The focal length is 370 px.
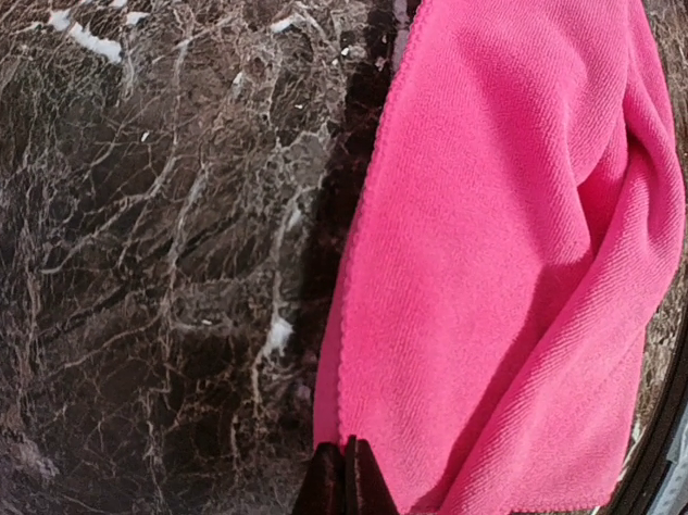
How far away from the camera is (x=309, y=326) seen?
103 mm

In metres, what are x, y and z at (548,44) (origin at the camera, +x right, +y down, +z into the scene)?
(0.072, -0.075, 0.103)

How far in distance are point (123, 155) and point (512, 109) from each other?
0.390ft

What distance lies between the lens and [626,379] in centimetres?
12.6

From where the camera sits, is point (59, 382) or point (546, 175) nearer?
point (59, 382)

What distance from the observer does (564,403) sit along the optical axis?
0.369ft

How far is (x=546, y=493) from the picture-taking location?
0.368ft

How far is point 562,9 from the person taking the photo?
0.10m

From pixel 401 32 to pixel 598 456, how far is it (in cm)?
18.5

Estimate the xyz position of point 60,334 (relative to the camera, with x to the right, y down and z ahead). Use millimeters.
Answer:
(-82, 22, 84)

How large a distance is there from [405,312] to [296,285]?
0.103ft

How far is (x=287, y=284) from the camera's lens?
102 millimetres

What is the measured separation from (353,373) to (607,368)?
0.10 metres

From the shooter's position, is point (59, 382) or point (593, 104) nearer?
point (59, 382)

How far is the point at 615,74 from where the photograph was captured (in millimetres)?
103

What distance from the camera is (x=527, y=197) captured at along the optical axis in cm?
11.1

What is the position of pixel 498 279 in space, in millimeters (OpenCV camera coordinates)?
(49, 7, 112)

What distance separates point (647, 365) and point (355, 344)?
172 millimetres

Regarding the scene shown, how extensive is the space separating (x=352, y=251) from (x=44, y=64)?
0.12 meters

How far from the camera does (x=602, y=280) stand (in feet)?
0.35

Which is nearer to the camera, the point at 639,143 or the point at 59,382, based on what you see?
the point at 59,382
